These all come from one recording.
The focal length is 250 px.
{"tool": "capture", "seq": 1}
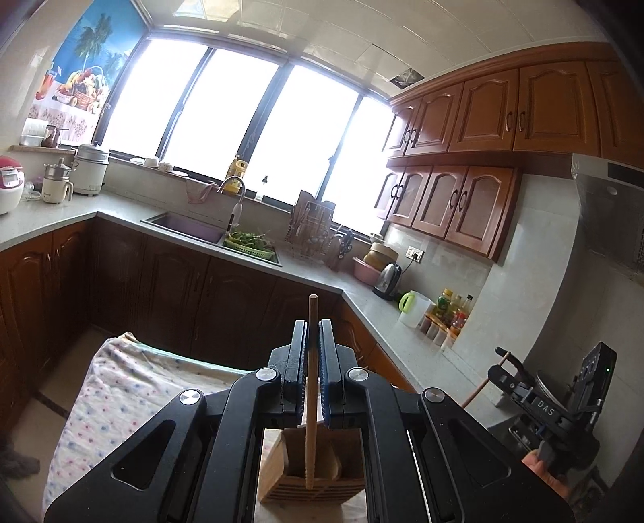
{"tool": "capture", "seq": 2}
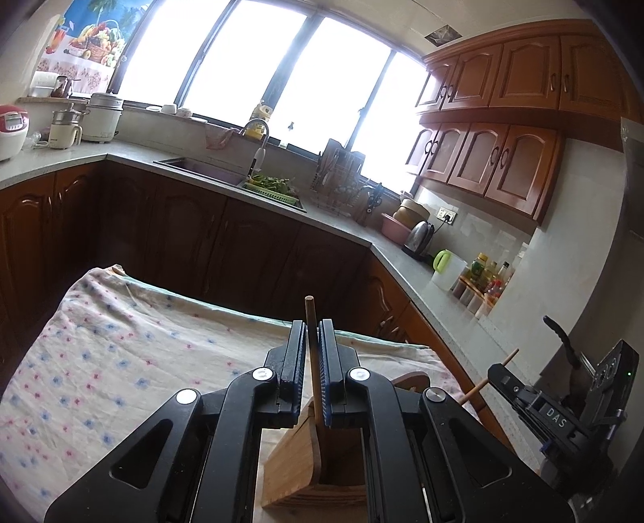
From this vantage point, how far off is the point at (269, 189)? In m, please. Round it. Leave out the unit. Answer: 1.19
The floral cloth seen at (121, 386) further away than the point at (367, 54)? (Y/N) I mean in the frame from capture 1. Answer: N
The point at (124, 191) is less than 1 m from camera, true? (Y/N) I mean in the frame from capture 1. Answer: N
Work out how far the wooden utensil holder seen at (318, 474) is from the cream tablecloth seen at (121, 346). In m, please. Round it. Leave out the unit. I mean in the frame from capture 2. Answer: 0.29
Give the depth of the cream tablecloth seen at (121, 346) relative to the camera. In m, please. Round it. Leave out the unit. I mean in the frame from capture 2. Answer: 0.25
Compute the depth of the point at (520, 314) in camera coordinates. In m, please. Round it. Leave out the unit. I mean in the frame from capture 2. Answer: 0.63
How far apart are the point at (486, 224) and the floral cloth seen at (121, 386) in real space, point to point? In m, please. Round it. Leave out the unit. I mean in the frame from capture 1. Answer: 1.30
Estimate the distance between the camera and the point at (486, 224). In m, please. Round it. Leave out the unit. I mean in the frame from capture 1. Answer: 0.86
